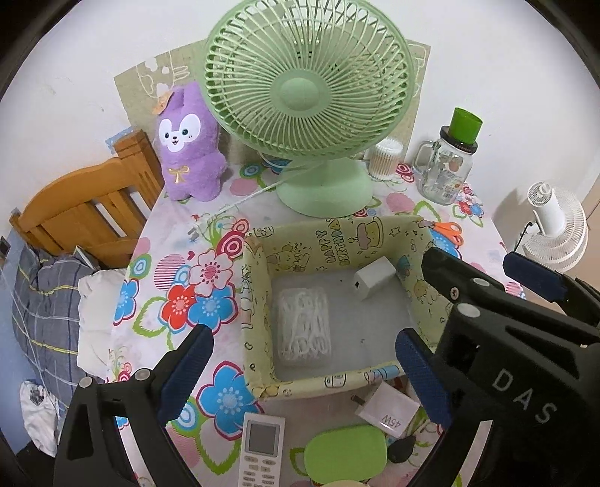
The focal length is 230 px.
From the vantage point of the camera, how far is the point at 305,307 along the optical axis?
25.6 cm

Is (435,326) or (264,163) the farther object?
(264,163)

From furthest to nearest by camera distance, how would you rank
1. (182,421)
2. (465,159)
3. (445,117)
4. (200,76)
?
(445,117), (465,159), (182,421), (200,76)

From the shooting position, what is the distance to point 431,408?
63 mm

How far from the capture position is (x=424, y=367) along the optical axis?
7.4cm

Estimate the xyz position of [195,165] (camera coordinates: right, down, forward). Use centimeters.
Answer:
(-18.2, -16.4, 33.8)

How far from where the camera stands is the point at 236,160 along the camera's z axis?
45.0 centimetres

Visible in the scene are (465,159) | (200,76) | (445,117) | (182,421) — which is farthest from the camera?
(445,117)

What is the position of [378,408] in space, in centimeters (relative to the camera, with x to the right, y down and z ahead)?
(7.8, 15.1, 19.3)

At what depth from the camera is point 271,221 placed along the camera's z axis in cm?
36.2

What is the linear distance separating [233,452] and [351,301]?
0.238 meters

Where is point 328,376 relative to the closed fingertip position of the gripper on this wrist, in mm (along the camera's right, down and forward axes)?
(20, 51, 27)

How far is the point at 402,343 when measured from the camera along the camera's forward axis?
0.323ft

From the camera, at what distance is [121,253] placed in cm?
62.7

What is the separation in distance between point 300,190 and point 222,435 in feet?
1.238

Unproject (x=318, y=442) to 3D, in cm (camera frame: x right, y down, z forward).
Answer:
(1.7, 19.4, 19.1)

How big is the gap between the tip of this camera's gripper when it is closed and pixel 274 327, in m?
0.124

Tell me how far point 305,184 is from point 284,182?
0.040 metres

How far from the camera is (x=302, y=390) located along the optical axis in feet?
0.477

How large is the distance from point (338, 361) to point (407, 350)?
16.4cm

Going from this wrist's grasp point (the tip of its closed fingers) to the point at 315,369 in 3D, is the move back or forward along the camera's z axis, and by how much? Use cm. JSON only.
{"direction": "forward", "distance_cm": 10.4}

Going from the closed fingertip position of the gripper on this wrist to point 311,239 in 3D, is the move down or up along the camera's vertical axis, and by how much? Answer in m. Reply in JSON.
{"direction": "up", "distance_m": 0.058}

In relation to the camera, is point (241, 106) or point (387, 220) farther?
point (387, 220)

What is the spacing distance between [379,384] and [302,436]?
103 millimetres

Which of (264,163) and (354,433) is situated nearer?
(354,433)

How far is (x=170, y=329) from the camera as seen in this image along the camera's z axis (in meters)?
0.268

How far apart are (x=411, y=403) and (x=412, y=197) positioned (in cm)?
34.8
